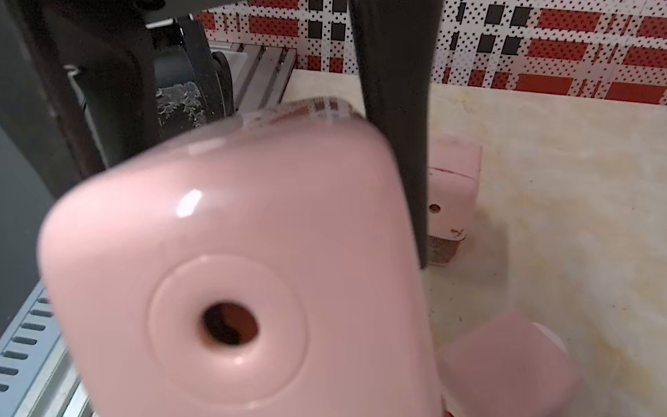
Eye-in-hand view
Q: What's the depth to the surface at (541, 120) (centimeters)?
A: It's roughly 55.6 cm from the lens.
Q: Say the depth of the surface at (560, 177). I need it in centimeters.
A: 48.2 cm.
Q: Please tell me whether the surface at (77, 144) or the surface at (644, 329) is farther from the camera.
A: The surface at (644, 329).
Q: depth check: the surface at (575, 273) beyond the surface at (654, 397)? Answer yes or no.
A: yes
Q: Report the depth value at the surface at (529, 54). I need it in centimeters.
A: About 61.8 cm from the camera.
